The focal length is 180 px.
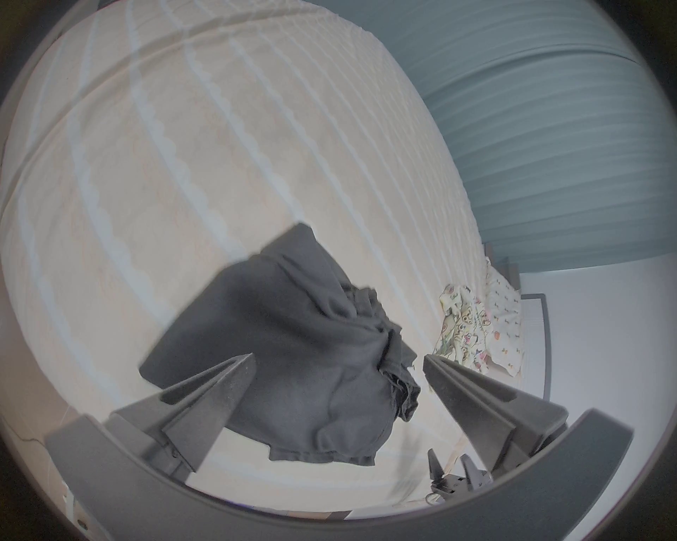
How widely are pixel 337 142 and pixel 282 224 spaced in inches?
6.57

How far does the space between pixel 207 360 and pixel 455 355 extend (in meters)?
0.476

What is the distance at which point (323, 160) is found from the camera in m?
0.219

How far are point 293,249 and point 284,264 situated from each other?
1.7cm

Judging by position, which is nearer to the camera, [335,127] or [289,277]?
[289,277]

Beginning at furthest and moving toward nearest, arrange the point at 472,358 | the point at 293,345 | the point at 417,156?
the point at 417,156 → the point at 472,358 → the point at 293,345

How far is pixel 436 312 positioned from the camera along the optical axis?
0.402 m

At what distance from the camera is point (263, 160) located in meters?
0.167

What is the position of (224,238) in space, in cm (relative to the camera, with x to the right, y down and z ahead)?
(-9.6, -2.7, 14.1)

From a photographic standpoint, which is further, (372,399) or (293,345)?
(372,399)

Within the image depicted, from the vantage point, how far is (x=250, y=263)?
141 millimetres

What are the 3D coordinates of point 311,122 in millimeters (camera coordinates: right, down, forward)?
(-36, -206, 210)

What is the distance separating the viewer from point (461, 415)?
0.055m

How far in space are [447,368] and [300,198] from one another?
198 mm

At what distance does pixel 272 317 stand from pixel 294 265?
50 millimetres

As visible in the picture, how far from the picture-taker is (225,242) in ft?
0.462

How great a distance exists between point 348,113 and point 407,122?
1.068 ft

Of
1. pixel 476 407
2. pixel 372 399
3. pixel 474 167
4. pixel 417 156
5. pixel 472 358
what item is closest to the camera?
pixel 476 407

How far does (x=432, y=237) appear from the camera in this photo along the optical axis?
16.65 inches

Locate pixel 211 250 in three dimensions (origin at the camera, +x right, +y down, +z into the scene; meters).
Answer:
(-0.104, -0.017, 0.133)

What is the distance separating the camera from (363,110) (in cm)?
29.8

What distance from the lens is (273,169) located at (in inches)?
6.82

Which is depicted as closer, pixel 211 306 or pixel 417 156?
pixel 211 306
